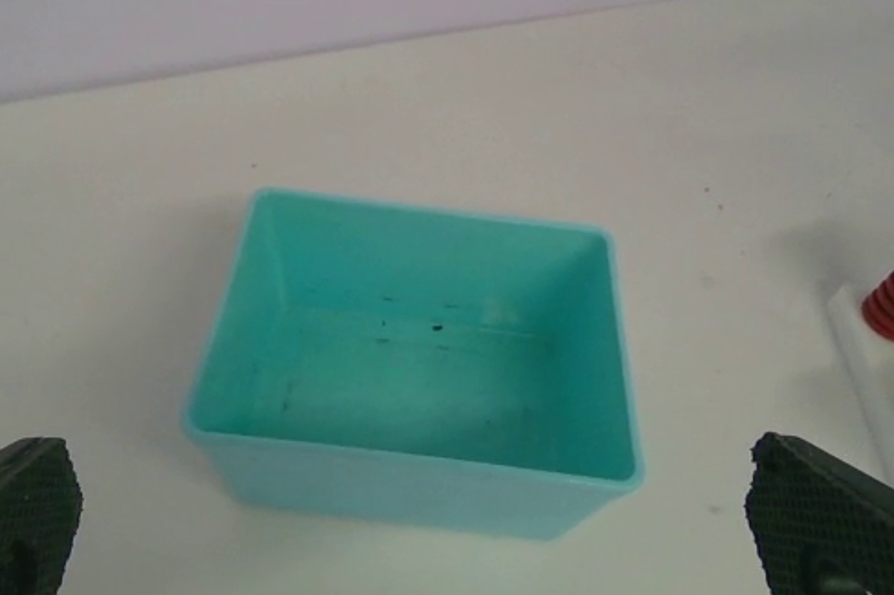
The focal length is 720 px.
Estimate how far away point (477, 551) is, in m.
0.269
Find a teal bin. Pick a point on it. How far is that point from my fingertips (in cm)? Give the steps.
Where the fingertips would meet: at (406, 487), depth ≈ 9.5 cm
Teal bin: at (422, 368), depth ≈ 31.9 cm
Forward = object depth − fingertip depth = 31.9 − 9.5 = 22.4 cm
Right of the fingertips ≈ 0.9 cm
Down from the fingertips ≈ 2.8 cm
Straight-line distance = √(forward² + right² + down²) = √(22.4² + 0.9² + 2.8²) = 22.6 cm
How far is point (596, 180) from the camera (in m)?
0.409
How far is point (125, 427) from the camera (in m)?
0.292
